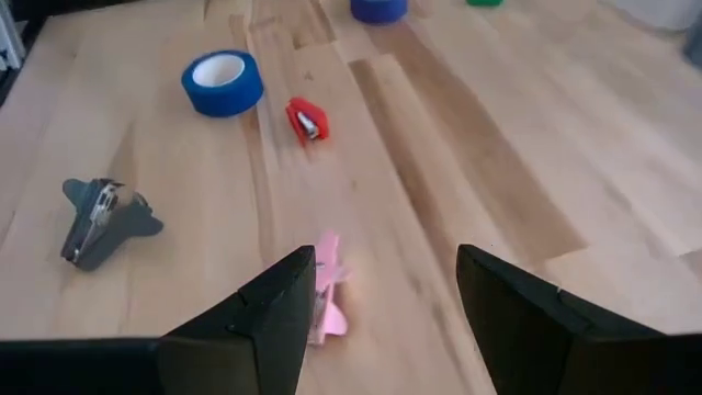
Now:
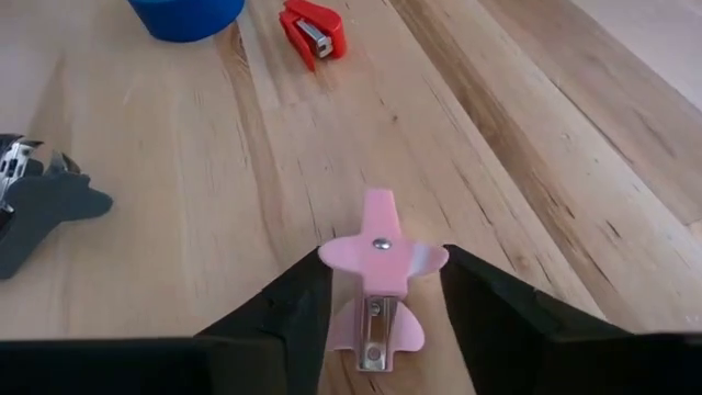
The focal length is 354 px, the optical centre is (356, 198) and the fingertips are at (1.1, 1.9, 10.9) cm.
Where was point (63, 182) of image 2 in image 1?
[136, 211]
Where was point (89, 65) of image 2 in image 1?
[151, 129]
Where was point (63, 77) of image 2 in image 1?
[132, 136]
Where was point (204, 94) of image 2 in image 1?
[229, 157]
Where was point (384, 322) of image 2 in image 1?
[322, 311]
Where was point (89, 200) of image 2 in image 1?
[148, 223]
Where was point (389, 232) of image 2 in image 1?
[330, 255]
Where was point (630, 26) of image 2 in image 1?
[522, 133]
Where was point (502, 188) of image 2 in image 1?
[414, 234]
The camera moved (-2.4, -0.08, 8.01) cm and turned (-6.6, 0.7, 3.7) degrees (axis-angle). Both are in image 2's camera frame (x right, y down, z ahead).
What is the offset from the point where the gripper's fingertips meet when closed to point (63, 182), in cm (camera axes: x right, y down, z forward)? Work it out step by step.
Same point in image 1: (136, 211)
Lens distortion: small
Without the rotation = (136, 211) rotated by (6.6, -0.7, -3.7) degrees = (130, 185)
Parallax in x = 130 − 63 = 67 px
Pixels from centre = 130 − 356 = -226 px
Depth = (focal length × move right − pixels from centre × move ahead) / parallax = (354 × (-2.4) − (-226) × 8.01) / 67 = (-849.6 − (-1810.26)) / 67 = 960.66 / 67 = 14.3 cm
Right of the camera ≈ -12.0 cm
Down from the camera ≈ -0.6 cm
From the fingertips = (right, down, depth) − fingertips = (-12.0, -0.6, 14.3) − (1.1, 1.9, 10.9) = (-13.1, -2.5, 3.4) cm
Would closing now pinch that exact spot? no
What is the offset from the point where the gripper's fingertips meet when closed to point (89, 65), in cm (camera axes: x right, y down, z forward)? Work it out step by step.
Same point in image 1: (151, 129)
Lens distortion: small
Without the rotation = (151, 129) rotated by (6.6, -0.7, -3.7) degrees = (134, 99)
Parallax in x = 134 − 89 = 45 px
Pixels from centre = 134 − 356 = -222 px
Depth = (focal length × move right − pixels from centre × move ahead) / parallax = (354 × (-2.4) − (-222) × 8.01) / 45 = (-849.6 − (-1778.22)) / 45 = 928.62 / 45 = 20.6 cm
Right of the camera ≈ -15.8 cm
Down from the camera ≈ -7.9 cm
From the fingertips = (right, down, depth) − fingertips = (-15.8, -7.9, 20.6) − (1.1, 1.9, 10.9) = (-16.9, -9.8, 9.7) cm
Would closing now pinch that exact spot? no
